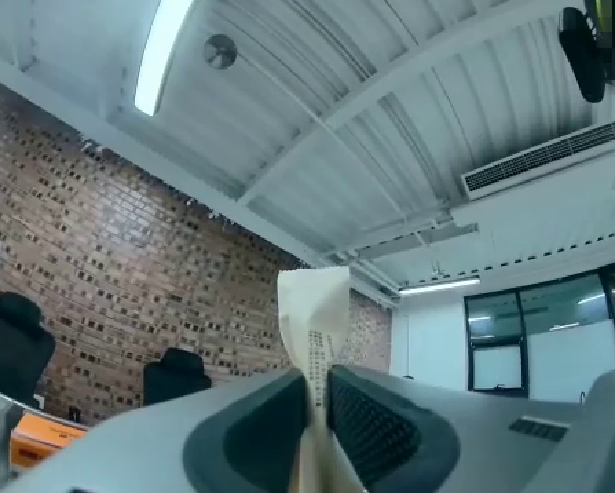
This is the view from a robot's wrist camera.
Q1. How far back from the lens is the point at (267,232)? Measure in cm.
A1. Roughly 335.8 centimetres from the viewpoint.

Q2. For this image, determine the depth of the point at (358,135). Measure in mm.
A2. I'd estimate 2275 millimetres.

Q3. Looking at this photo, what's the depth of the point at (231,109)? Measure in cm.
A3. Close to 220.1 centimetres.

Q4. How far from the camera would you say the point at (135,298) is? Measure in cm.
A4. Estimated at 180.6 centimetres.

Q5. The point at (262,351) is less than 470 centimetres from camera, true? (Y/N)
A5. Y

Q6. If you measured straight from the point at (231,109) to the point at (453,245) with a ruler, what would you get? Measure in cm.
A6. Roughly 420.8 centimetres in a straight line.

